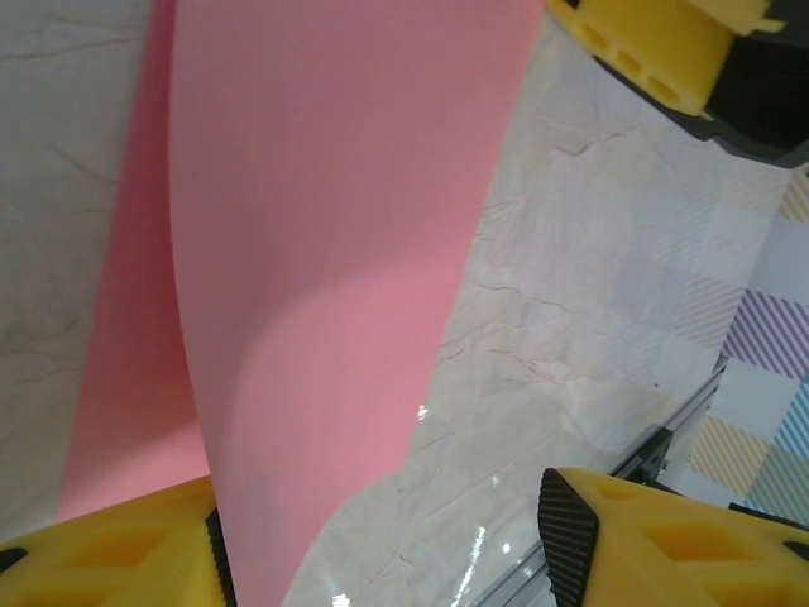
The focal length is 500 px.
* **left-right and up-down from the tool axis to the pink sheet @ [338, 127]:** left: 1.3cm and up: 6.0cm
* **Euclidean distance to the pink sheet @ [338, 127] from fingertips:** 7.5cm
